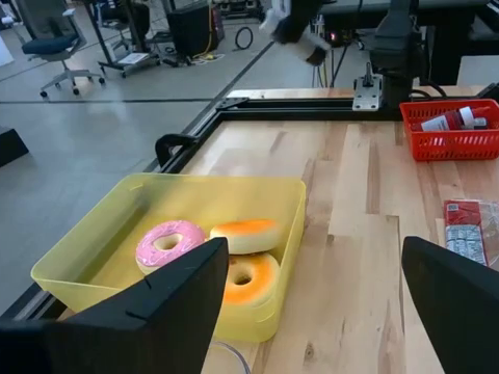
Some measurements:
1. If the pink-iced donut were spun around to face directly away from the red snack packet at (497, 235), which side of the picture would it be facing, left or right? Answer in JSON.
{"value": "left"}
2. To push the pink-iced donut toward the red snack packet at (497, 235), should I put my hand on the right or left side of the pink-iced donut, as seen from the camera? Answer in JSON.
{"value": "left"}
